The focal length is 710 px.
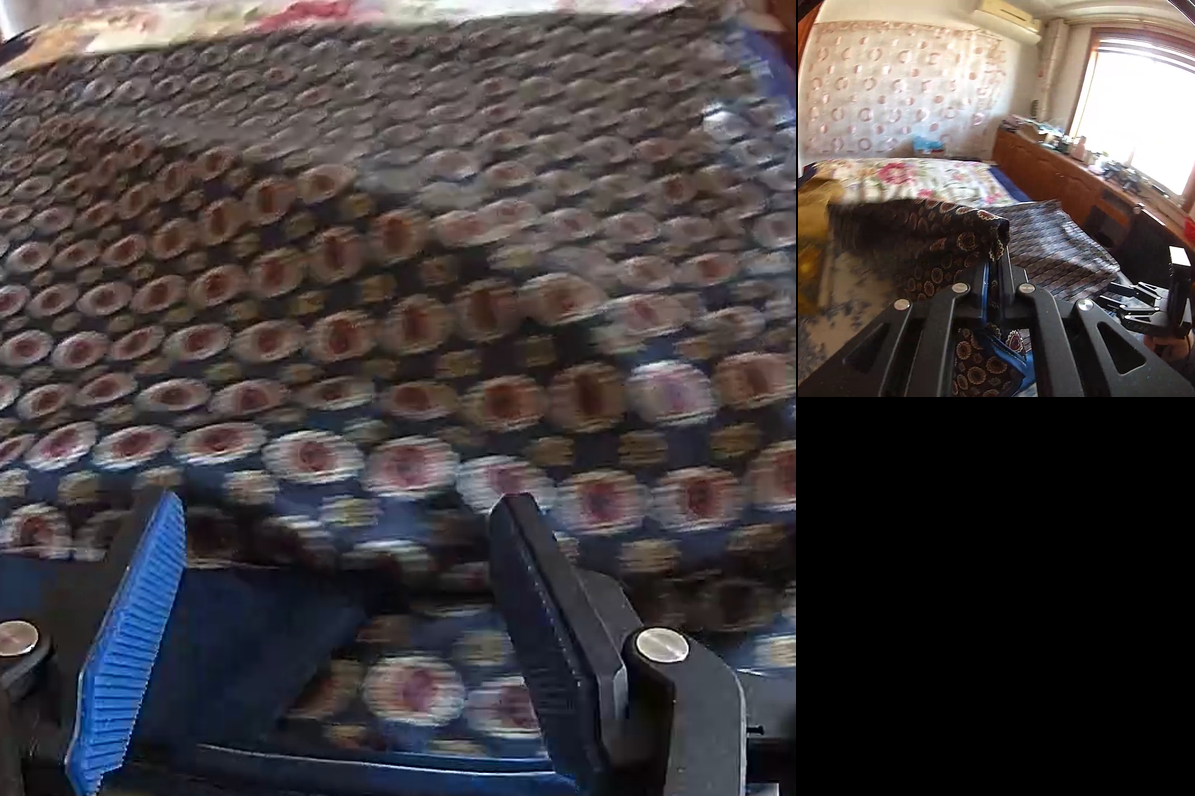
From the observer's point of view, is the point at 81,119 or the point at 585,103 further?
the point at 81,119

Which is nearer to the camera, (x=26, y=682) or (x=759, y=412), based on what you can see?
(x=26, y=682)

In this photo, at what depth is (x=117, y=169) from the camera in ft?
0.82

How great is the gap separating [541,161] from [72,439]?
0.580 feet

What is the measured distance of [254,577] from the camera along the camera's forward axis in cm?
14.5

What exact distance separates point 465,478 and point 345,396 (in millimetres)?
37

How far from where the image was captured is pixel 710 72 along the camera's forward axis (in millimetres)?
257

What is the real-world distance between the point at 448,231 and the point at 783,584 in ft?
0.39

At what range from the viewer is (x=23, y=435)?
0.565ft

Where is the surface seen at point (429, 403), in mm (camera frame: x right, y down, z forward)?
(7, 1, 160)

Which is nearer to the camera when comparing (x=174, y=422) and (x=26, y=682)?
(x=26, y=682)

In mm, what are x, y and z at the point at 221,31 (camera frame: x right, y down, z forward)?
(-315, -661, 1136)

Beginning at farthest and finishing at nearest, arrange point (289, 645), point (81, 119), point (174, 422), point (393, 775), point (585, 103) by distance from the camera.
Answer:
point (81, 119), point (585, 103), point (174, 422), point (289, 645), point (393, 775)

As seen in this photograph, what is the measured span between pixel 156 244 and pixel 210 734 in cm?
15.6

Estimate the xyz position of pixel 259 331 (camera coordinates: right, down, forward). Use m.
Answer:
(-0.037, -0.018, 0.185)

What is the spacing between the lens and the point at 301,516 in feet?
0.47

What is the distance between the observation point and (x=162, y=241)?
0.716 ft

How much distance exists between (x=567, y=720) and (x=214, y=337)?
0.14 metres

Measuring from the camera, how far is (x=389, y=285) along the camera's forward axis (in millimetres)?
182

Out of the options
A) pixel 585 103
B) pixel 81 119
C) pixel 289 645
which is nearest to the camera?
pixel 289 645

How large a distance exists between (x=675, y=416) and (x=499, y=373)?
0.134ft

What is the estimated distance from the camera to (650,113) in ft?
0.81

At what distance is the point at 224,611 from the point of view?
141 millimetres
